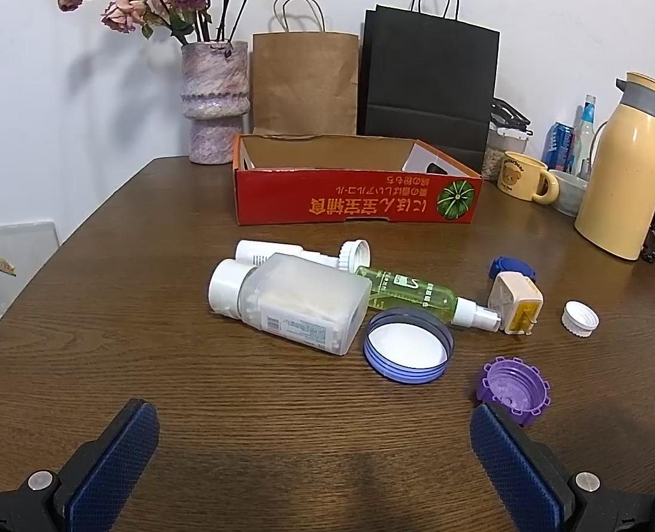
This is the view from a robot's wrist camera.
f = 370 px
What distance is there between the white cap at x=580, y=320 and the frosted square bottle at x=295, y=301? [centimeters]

26.8 cm

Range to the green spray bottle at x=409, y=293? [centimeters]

28.5 cm

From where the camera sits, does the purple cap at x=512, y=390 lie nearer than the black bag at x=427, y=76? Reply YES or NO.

YES

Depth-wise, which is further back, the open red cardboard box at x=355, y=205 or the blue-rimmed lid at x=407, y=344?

the open red cardboard box

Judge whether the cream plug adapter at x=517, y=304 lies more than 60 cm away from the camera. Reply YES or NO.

NO

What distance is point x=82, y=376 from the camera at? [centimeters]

21.3 cm

